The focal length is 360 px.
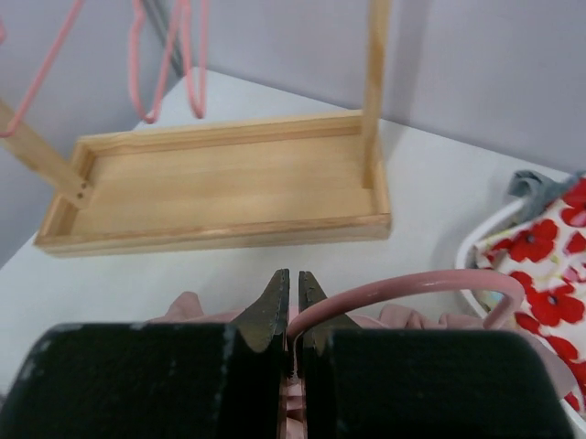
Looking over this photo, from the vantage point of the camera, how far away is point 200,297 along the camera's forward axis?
0.54 meters

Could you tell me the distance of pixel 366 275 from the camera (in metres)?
0.52

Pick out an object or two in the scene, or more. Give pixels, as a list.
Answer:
- hanger [412, 286]

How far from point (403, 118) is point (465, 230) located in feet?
0.78

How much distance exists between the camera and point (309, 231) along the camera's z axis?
1.735ft

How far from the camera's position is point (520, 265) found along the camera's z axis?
0.43 metres

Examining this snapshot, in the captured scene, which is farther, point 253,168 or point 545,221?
point 253,168

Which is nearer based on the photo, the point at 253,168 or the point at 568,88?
the point at 568,88

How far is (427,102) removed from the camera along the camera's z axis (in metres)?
0.60

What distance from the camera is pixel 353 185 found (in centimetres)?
59.9

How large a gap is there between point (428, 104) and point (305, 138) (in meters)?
0.22

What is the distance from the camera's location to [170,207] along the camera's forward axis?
62.5 cm

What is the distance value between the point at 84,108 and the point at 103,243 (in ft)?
0.97

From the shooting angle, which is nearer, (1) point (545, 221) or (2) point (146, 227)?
(1) point (545, 221)

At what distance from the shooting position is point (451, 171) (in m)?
0.59

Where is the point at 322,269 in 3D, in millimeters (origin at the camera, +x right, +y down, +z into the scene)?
(42, 81, 537)

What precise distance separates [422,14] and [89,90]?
0.59 meters

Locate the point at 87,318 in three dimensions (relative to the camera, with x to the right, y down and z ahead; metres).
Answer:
(-0.313, 0.158, 0.539)
